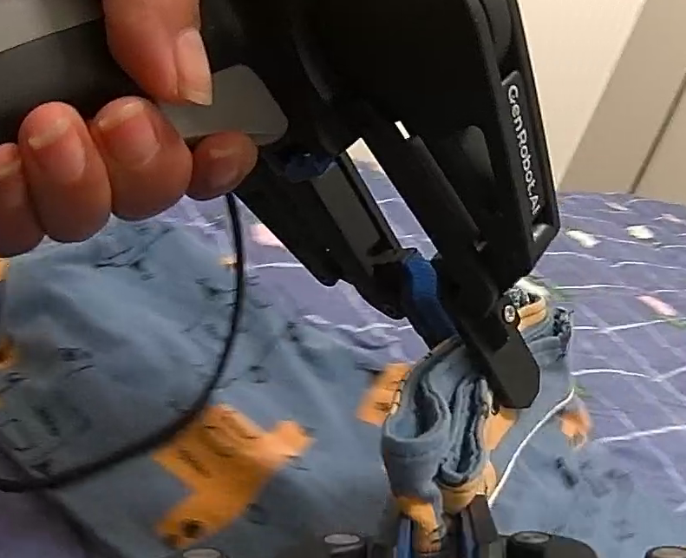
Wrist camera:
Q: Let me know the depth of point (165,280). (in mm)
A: about 315 mm
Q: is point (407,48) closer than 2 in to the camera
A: no
